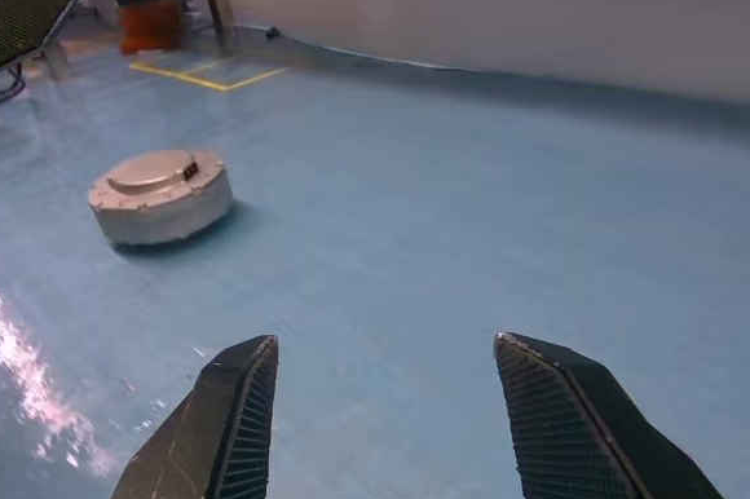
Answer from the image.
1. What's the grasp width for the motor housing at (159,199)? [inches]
4.0
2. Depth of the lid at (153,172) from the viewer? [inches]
15.1
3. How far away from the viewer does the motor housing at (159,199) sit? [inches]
14.5
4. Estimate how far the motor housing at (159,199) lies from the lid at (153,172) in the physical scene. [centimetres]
3.1
